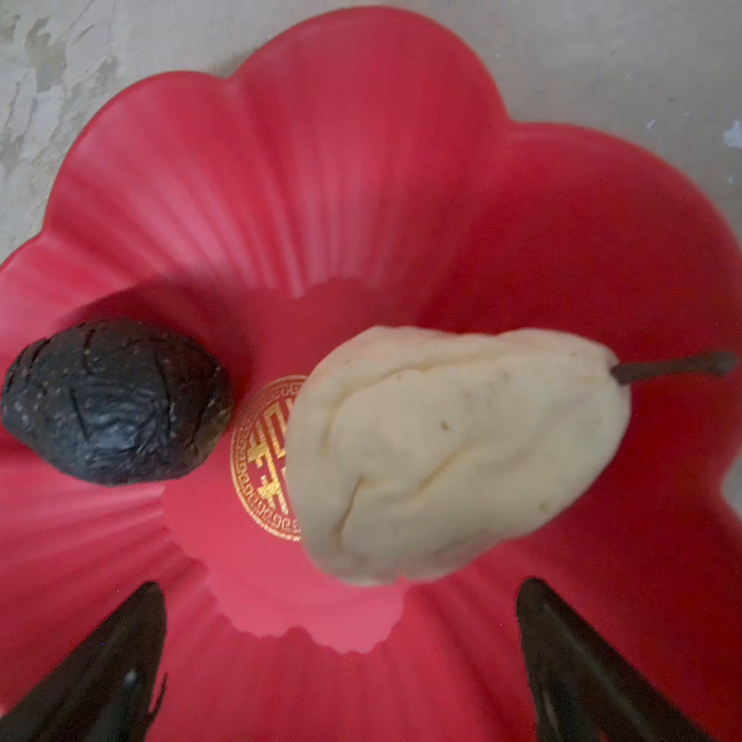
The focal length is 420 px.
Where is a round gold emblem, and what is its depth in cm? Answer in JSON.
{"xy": [262, 456], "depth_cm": 17.1}
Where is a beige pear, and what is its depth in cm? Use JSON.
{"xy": [451, 449], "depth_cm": 8.9}
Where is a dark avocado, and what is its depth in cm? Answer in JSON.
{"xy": [117, 400], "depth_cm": 13.7}
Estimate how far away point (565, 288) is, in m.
0.109
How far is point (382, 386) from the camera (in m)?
0.095
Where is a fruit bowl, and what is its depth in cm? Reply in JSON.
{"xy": [324, 97], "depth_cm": 13.2}
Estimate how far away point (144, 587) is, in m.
0.089
